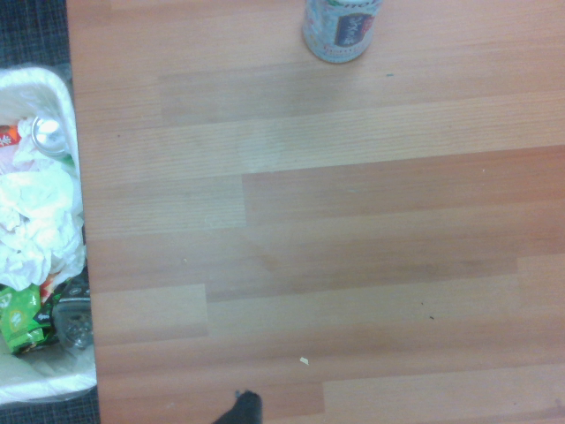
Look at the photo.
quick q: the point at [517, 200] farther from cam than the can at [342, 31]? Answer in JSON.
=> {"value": true}
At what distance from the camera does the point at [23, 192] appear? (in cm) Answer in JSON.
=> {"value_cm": 80.4}
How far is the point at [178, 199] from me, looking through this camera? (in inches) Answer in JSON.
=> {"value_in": 19.0}
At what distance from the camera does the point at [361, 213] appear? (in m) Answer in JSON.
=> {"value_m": 0.482}
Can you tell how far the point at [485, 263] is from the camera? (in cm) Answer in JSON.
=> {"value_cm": 48.2}
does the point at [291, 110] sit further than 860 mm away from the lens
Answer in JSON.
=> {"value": false}
